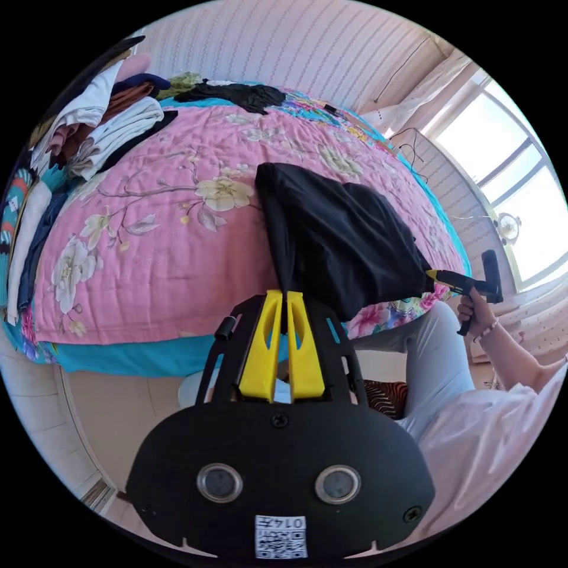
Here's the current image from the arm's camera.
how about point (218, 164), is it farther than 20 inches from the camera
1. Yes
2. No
2.

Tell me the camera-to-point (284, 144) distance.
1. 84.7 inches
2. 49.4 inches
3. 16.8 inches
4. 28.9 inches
3.

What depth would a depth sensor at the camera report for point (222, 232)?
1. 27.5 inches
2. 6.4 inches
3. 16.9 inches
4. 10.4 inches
4.

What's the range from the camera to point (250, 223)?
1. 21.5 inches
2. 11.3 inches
2.

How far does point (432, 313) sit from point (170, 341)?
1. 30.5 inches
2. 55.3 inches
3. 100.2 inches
1.

